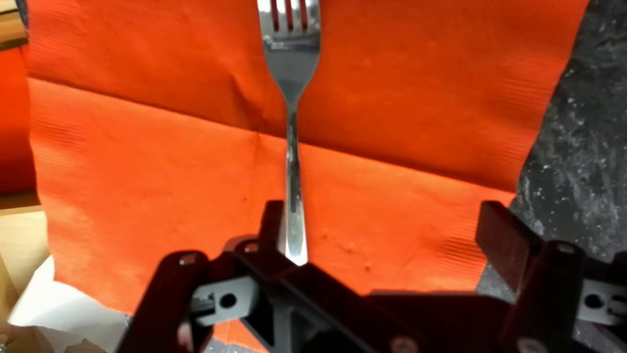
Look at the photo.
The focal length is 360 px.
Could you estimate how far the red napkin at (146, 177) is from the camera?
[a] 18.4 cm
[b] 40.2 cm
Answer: a
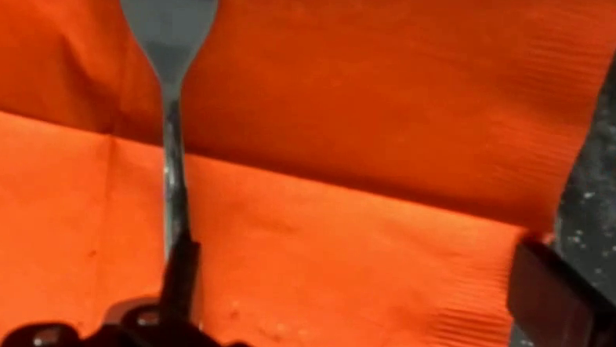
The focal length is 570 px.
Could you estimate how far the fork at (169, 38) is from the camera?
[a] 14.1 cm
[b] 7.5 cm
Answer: a
